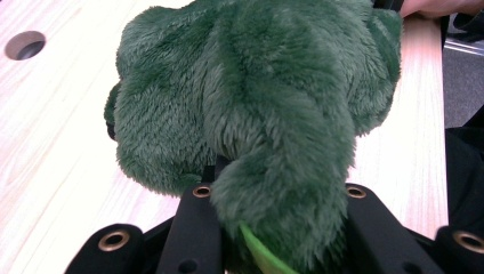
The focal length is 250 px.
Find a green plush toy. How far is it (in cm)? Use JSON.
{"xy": [259, 78], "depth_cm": 7.8}
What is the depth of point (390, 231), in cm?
6.1
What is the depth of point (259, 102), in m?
0.07
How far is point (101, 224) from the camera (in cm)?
23.0
